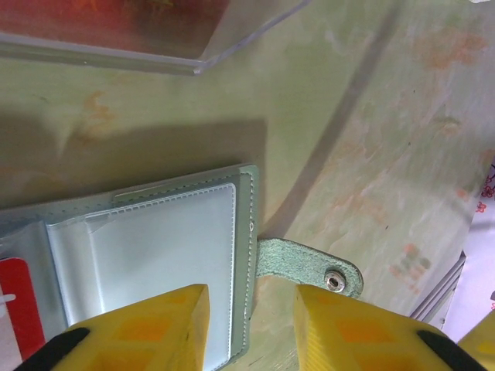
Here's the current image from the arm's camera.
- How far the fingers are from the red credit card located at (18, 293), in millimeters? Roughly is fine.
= 62
